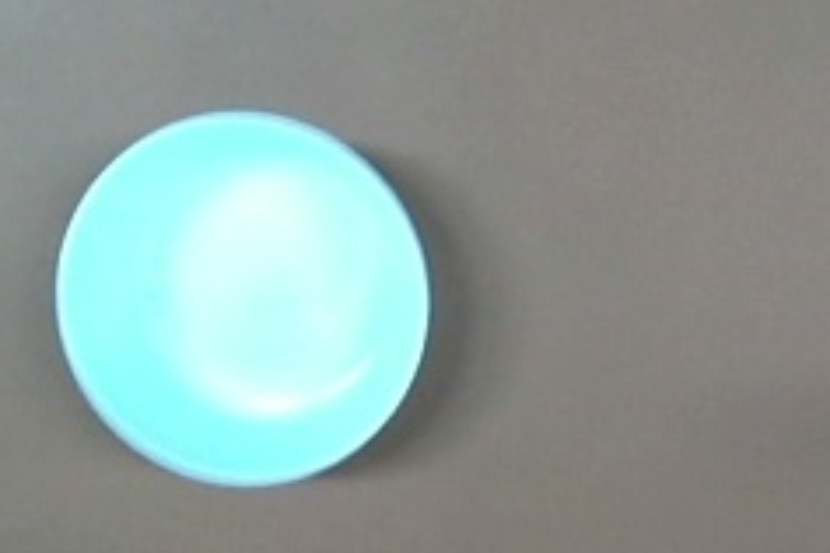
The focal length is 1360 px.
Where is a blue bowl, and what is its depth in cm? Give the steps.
Location: (243, 295)
Edges: (57, 299), (429, 299)
Apparent size = 429 - 57 = 372 px
Actual size ≈ 12.4 cm
Depth = focal length × actual size / apparent size = 1360 × 12.4 / 372 = 45.3 cm
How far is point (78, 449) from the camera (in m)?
0.493
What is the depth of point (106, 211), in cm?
45.2
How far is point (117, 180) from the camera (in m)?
0.450
